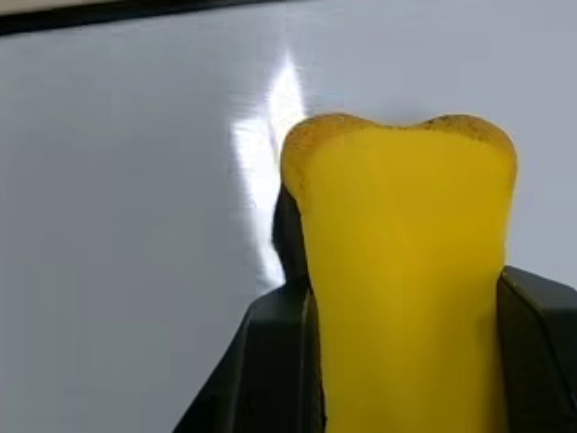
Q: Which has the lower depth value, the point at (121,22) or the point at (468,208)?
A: the point at (468,208)
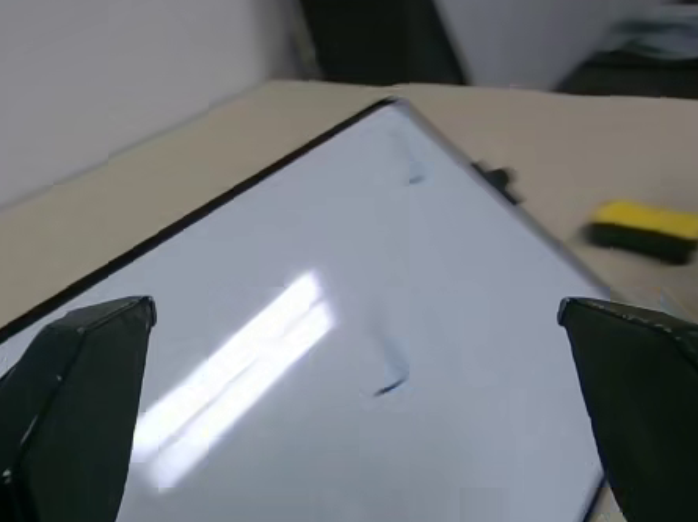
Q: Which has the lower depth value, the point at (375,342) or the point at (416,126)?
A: the point at (375,342)
